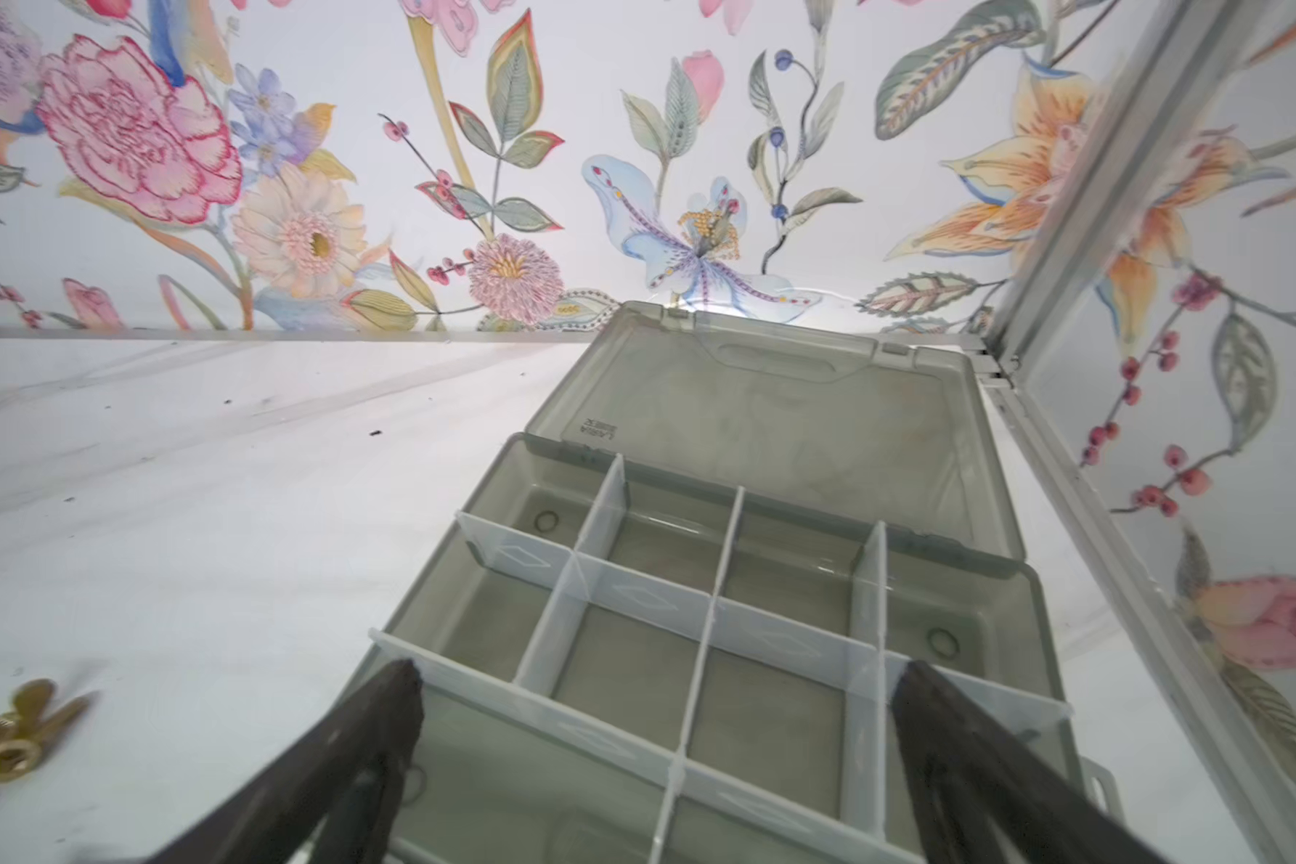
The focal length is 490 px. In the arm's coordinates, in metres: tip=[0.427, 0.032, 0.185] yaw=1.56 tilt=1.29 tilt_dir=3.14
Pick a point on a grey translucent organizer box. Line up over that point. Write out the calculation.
Grey translucent organizer box: at (662, 624)
Going straight down, the gripper lands at: (666, 856)
Error right in the image ≈ -0.002 m
Error up in the image ≈ 0.091 m
Image right, in the arm's axes = (cos(yaw), sin(yaw)) = (cos(1.56), sin(1.56)) = (0.011, 1.000)
Image up, in the arm's axes = (-sin(yaw), cos(yaw)) = (-1.000, 0.011)
Move = error right * image right + error up * image up = -0.002 * (0.011, 1.000) + 0.091 * (-1.000, 0.011) = (-0.091, -0.001) m
New position = tip + move = (0.427, 0.032) + (-0.091, -0.001) = (0.336, 0.031) m
Length of the move = sqrt((-0.091)^2 + (-0.001)^2) = 0.091 m
Lined up to begin with (within 0.02 m)? 0.091 >= 0.02, so no
